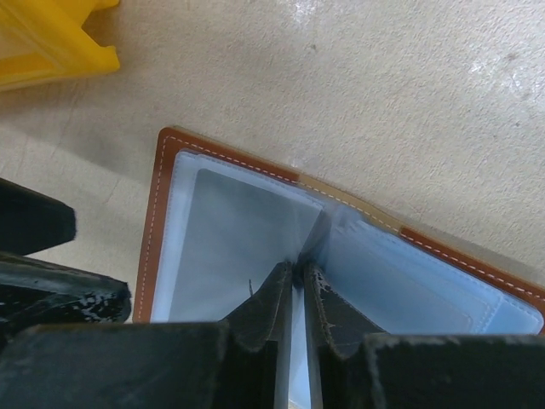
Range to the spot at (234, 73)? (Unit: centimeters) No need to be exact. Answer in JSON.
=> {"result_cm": 14}
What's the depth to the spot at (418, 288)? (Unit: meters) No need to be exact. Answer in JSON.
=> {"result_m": 0.13}
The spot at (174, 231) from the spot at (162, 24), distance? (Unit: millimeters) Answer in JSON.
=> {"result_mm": 80}
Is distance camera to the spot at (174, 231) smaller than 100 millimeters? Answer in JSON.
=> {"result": false}
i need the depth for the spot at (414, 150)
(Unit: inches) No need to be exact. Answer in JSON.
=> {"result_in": 5}
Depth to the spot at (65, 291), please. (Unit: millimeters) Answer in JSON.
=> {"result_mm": 93}
